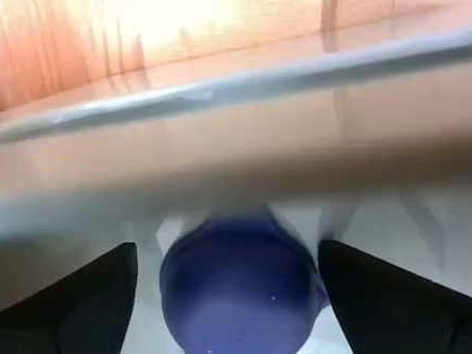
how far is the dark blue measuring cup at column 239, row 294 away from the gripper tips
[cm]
2.0 centimeters from the fingertips.
